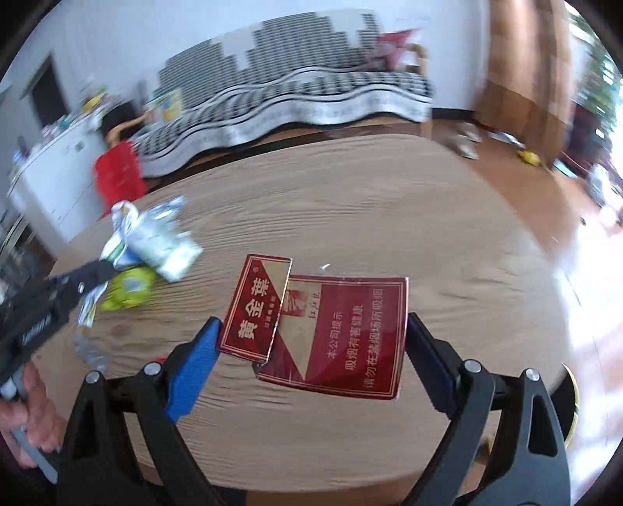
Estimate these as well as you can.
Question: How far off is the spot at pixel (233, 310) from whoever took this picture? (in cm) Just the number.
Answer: 10.8

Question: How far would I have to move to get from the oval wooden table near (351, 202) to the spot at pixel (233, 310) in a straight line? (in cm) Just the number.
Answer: 23.8

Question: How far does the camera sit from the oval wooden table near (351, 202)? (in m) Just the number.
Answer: 0.308

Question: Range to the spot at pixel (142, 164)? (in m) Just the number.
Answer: 0.894

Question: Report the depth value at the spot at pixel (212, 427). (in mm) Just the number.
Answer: 155

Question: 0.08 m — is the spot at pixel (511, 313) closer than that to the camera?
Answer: nope

